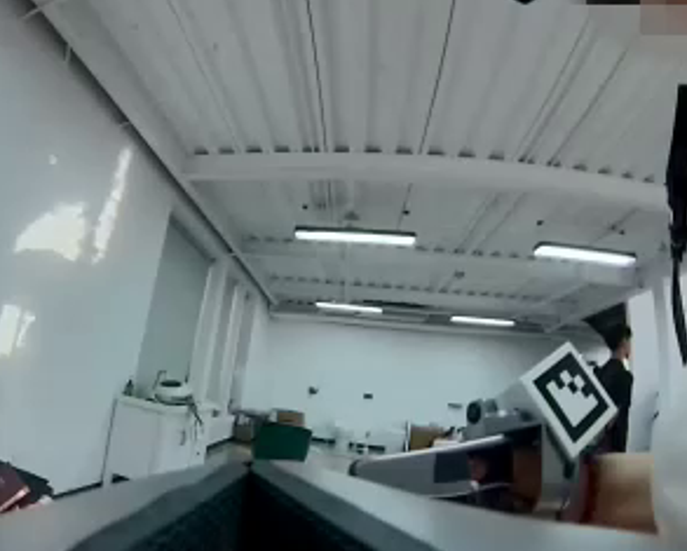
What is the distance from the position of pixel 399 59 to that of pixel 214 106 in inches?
48.34

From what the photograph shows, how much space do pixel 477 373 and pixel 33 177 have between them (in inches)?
222.87

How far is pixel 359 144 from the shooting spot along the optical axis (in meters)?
2.607

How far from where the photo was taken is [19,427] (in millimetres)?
1236

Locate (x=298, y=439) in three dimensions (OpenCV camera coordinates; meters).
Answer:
(-0.410, 1.727, 3.500)

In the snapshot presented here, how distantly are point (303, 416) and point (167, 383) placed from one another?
2.886 meters

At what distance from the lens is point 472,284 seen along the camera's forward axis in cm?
512.5

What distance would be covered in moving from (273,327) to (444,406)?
2.792 meters

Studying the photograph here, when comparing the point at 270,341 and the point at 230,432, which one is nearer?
the point at 230,432

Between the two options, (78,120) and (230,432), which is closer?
(78,120)

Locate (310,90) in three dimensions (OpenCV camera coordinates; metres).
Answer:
(-0.161, -1.159, 2.101)

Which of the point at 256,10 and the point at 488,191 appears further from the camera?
the point at 488,191

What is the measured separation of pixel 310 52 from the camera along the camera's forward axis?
1824 mm

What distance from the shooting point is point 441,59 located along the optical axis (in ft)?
6.090

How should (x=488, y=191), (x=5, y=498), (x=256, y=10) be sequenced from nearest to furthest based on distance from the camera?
(x=5, y=498), (x=256, y=10), (x=488, y=191)

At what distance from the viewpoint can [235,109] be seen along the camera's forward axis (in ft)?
7.326

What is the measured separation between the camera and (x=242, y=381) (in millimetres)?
4504

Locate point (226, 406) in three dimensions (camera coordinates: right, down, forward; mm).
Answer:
(-1454, 1710, 4194)

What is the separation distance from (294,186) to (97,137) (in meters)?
1.754

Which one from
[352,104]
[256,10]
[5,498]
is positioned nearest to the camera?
[5,498]

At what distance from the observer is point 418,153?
2.667m

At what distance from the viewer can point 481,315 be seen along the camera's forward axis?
210.37 inches

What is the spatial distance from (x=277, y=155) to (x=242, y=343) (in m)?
2.859
